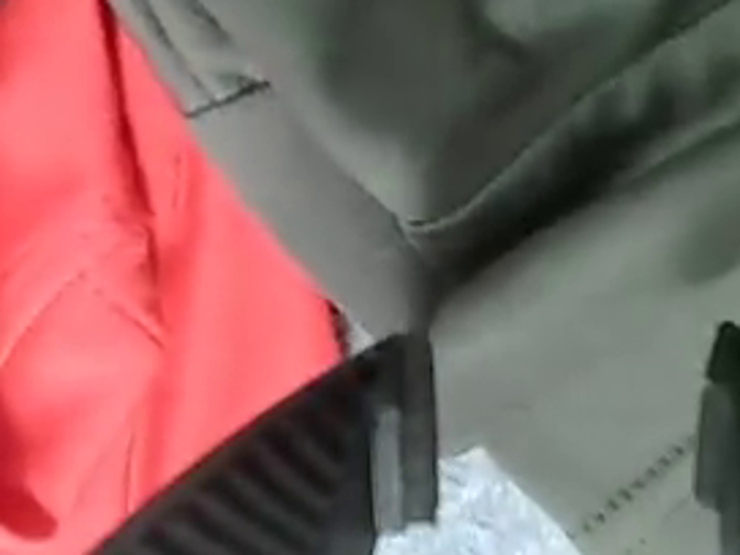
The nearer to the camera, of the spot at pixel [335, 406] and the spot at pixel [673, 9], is the spot at pixel [335, 406].
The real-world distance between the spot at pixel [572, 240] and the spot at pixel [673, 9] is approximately 31 mm.
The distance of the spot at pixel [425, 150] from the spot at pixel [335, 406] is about 43 mm.
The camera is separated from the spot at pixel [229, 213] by 152 mm.
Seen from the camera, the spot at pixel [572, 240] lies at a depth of 151 mm.
